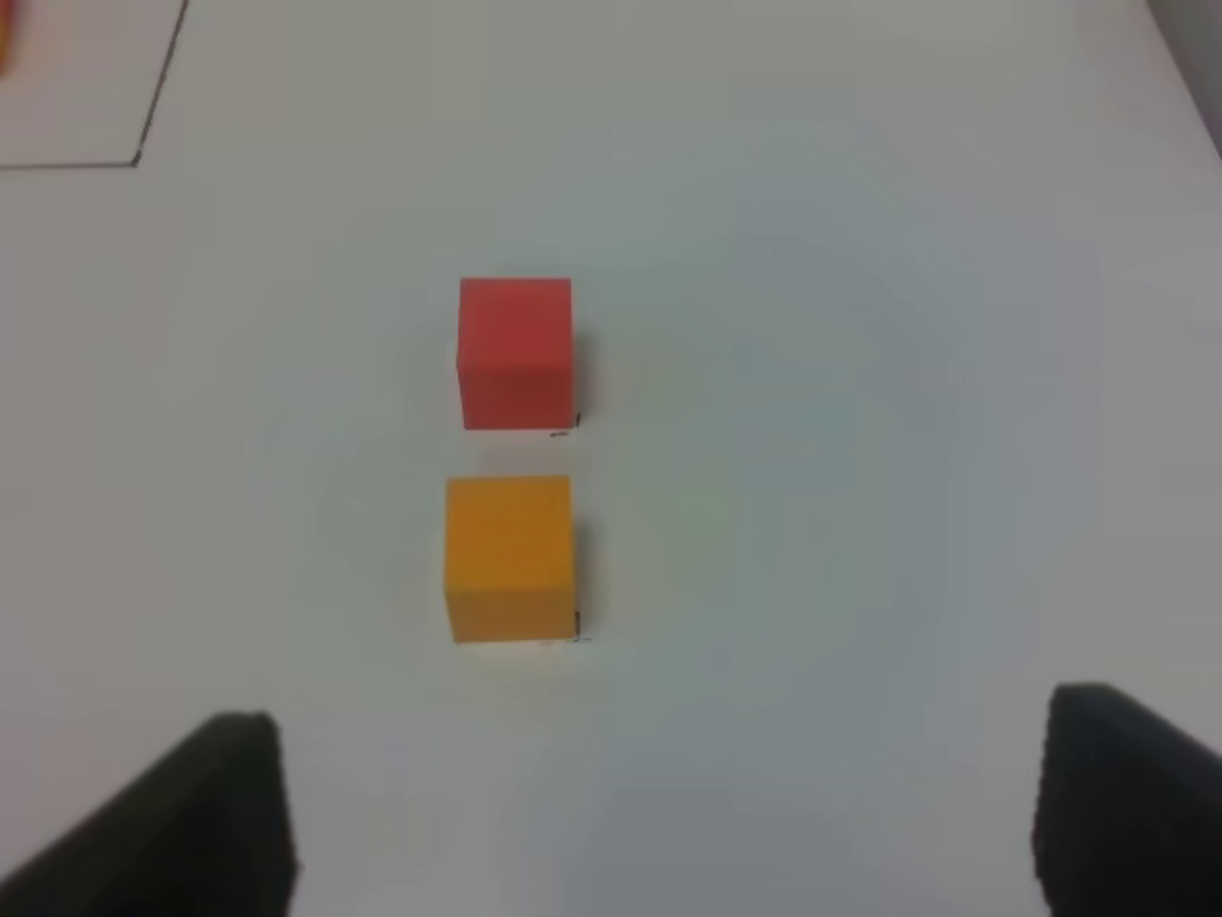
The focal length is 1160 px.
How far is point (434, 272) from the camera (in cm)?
48.7
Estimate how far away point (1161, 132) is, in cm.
55.2
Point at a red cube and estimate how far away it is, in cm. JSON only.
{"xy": [512, 354], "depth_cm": 41.1}
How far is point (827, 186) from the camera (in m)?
0.52
